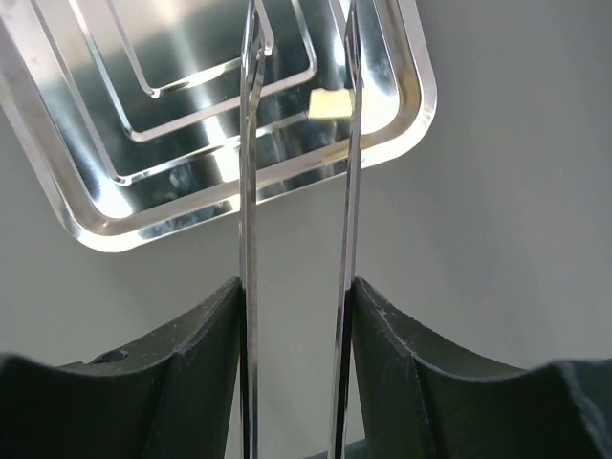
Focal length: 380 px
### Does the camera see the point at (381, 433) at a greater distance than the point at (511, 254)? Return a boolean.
False

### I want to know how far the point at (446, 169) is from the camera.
About 24.9 centimetres

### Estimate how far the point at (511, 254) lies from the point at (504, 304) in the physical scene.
About 3.8 centimetres

